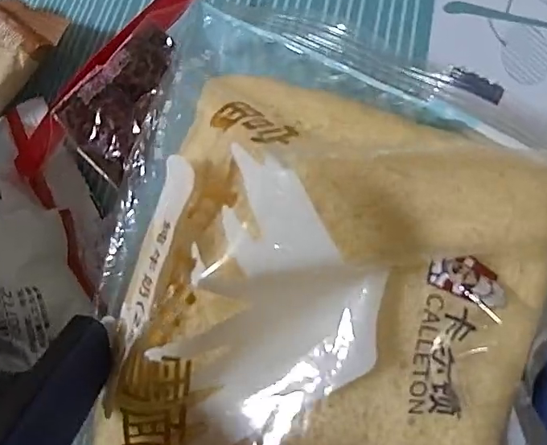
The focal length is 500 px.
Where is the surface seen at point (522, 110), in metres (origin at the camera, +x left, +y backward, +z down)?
(-0.071, -0.125, -0.031)

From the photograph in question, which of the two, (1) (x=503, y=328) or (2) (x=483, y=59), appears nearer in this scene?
(1) (x=503, y=328)

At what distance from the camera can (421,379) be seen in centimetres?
8.8

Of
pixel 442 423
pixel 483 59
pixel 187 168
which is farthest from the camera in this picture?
pixel 483 59

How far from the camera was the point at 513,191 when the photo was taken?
9.1 centimetres

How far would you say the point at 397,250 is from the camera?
9.2 centimetres

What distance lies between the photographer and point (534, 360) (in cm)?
9.0

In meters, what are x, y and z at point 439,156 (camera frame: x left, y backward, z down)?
(-0.034, -0.097, -0.013)

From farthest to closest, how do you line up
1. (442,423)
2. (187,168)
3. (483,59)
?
(483,59)
(187,168)
(442,423)

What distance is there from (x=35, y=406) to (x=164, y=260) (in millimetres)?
42

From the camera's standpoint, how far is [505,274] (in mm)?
89

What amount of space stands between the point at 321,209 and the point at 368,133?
0.071 ft

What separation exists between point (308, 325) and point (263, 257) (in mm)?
16

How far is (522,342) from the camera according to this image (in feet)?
0.28

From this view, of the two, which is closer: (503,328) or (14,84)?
(503,328)

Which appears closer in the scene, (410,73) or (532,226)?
(532,226)

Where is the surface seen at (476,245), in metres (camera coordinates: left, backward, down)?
(-0.039, -0.090, 0.005)

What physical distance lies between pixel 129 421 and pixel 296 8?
0.13 m

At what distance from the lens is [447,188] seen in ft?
0.30

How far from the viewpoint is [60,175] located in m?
0.13

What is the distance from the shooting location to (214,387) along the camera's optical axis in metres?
0.10

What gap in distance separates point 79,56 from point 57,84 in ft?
0.04

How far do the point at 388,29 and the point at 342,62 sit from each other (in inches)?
0.88
